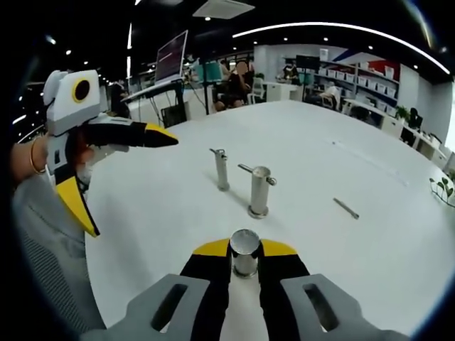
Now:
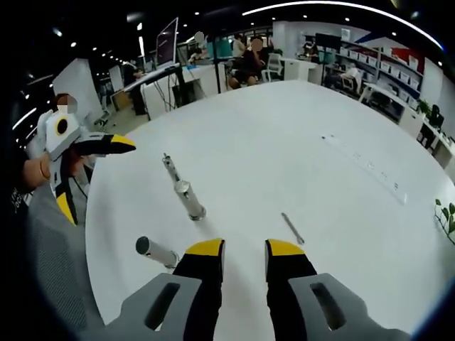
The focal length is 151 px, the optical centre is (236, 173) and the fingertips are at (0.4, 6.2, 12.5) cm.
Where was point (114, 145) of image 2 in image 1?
[149, 134]
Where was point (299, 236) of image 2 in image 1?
[354, 213]
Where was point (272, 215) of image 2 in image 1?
[324, 201]
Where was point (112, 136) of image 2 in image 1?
[145, 124]
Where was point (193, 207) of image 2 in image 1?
[261, 203]
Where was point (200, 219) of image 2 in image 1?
[262, 217]
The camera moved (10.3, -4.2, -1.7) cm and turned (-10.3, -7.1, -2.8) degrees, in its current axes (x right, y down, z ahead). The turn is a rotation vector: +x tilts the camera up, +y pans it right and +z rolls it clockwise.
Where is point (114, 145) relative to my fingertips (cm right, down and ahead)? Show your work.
Same point in image 1: (149, 134)
Lens distortion: too large to triangulate
Depth by eye ≈ 17.6 cm
Right of the camera ≈ -19.2 cm
Down from the camera ≈ -4.4 cm
Offset = (right, down, depth) - fingertips = (-19.2, -4.4, 17.6) - (0.4, 6.2, 12.5) = (-19.6, -10.6, 5.1) cm
Between the fingers? no
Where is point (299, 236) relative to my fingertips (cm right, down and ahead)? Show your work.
Same point in image 1: (354, 213)
Lens distortion: too large to triangulate
Depth by eye ≈ 16.9 cm
Right of the camera ≈ 8.1 cm
Down from the camera ≈ 8.1 cm
Offset = (right, down, depth) - fingertips = (8.1, 8.1, 16.9) - (0.4, 6.2, 12.5) = (7.7, 1.9, 4.4) cm
Between the fingers? no
